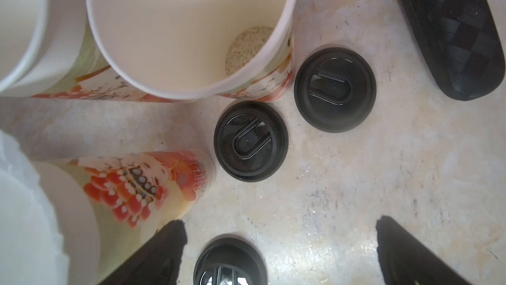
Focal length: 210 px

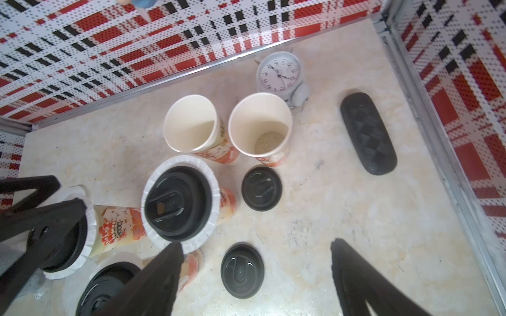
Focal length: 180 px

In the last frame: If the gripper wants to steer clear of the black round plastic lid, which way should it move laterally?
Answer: right
